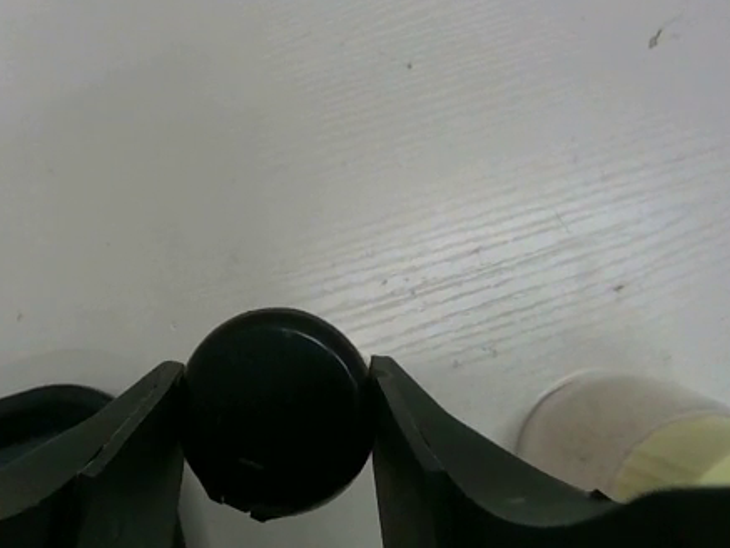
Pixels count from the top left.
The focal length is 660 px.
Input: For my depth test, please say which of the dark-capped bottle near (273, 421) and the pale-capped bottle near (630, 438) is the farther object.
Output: The pale-capped bottle
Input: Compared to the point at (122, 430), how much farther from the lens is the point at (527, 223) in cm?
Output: About 14.1 centimetres
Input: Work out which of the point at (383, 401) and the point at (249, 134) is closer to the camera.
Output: The point at (383, 401)
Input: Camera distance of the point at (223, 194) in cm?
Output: About 24.2 centimetres
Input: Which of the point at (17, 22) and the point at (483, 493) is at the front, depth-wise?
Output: The point at (483, 493)
